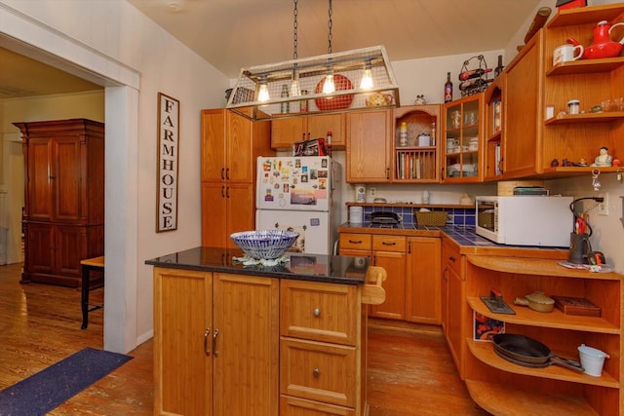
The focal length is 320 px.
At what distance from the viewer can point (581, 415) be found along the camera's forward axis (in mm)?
1676

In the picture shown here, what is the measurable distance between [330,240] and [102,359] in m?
2.08

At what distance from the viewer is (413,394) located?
2039 millimetres

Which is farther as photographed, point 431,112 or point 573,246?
point 431,112

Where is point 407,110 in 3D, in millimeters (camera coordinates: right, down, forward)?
(979, -1004, 3262)

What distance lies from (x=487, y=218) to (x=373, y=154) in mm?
1336

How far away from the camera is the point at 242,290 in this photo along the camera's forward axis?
59.8 inches

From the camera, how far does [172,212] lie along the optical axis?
304 cm

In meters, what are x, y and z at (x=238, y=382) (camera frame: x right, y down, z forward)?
(-0.36, 0.85, 1.54)

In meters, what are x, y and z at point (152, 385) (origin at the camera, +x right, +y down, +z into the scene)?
(-1.07, 1.19, 2.12)

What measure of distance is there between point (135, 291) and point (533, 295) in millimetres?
2876

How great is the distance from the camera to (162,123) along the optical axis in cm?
289

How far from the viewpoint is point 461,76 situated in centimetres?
305

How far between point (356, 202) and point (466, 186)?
1184 mm

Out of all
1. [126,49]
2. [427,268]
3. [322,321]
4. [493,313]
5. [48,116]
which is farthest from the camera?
[48,116]

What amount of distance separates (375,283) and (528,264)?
36.4 inches

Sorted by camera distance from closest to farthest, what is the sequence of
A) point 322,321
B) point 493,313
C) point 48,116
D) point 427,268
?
point 322,321
point 493,313
point 427,268
point 48,116

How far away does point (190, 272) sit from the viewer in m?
1.58

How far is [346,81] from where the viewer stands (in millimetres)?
1902

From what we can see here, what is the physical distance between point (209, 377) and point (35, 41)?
2174 mm

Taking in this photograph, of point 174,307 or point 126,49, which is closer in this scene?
point 174,307

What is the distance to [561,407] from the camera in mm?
1745
